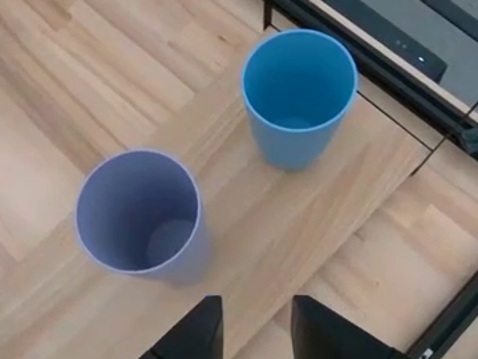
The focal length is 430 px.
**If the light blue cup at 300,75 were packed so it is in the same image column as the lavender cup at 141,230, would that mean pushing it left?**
yes

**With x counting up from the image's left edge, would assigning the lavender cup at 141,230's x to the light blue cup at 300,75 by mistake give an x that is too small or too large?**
too small

